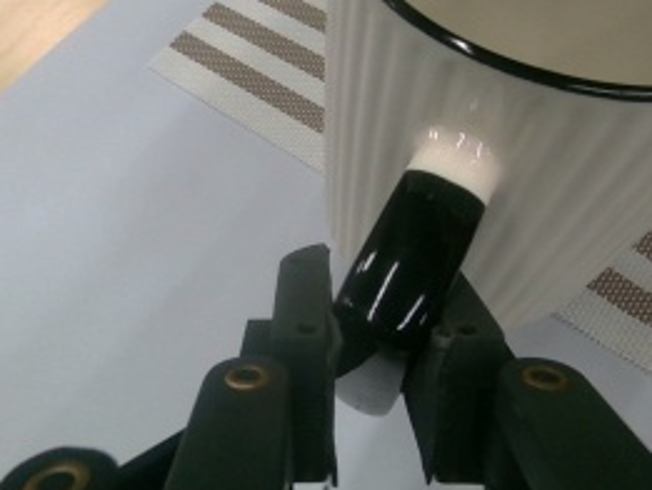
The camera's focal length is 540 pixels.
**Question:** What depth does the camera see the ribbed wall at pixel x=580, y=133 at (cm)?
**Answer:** Approximately 6.8 centimetres.

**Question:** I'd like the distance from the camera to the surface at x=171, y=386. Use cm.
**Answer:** 18.5 centimetres, roughly.

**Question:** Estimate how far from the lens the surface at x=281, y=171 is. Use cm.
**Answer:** Its depth is about 21.9 centimetres.

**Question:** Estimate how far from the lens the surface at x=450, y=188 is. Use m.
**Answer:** Approximately 0.073 metres.

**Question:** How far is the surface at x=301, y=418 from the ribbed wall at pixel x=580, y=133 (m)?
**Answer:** The distance is about 0.049 metres.

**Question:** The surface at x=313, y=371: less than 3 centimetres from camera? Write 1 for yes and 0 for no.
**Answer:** 0

